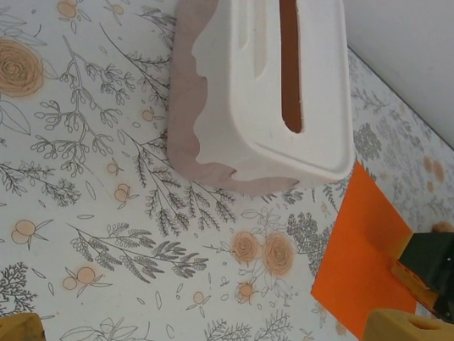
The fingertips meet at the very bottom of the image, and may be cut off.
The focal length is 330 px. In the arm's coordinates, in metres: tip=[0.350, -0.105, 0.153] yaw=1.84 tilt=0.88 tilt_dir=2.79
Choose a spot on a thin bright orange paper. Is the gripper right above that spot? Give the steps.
Thin bright orange paper: at (355, 284)
Going straight down, the gripper lands at: (74, 305)
Offset right in the image ≈ 0.310 m
Offset up in the image ≈ 0.008 m
Image right, in the arm's axes = (cos(yaw), sin(yaw)) = (cos(1.84), sin(1.84)) = (-0.266, 0.964)
Image up, in the arm's axes = (-sin(yaw), cos(yaw)) = (-0.964, -0.266)
Move = offset right × image right + offset up × image up = 0.310 × (-0.266, 0.964) + 0.008 × (-0.964, -0.266) = (-0.090, 0.297) m
New position = tip + move = (0.350, -0.105) + (-0.090, 0.297) = (0.260, 0.192) m
Length of the move = √((-0.090)² + 0.297²) = 0.310 m
Lined up (within 0.02 m)? 0.310 ≥ 0.02, so no
